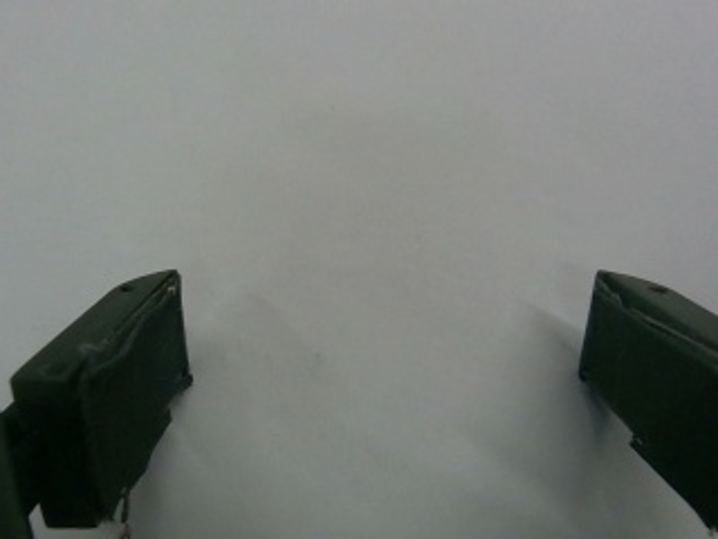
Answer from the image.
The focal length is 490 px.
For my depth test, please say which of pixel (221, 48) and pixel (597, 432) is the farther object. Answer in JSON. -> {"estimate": "pixel (221, 48)"}
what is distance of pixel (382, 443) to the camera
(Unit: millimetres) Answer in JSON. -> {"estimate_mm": 95}
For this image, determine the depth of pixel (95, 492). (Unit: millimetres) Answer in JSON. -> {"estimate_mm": 60}
